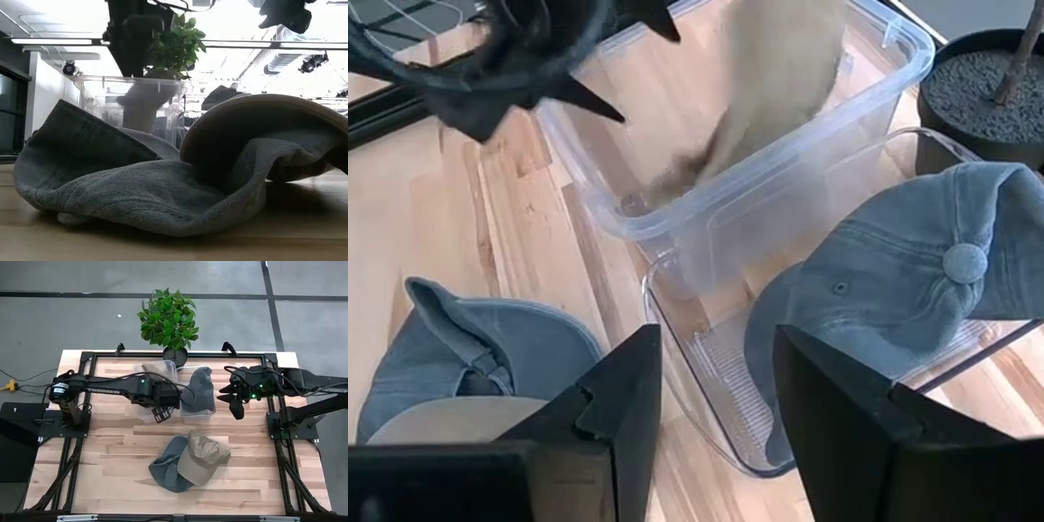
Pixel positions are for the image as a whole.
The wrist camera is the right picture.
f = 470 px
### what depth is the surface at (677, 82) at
It's about 562 mm away.

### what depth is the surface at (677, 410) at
It's about 372 mm away.

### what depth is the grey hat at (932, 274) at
It's about 218 mm away.

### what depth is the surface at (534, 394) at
It's about 388 mm away.

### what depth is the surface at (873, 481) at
It's about 63 mm away.

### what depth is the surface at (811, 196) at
It's about 375 mm away.

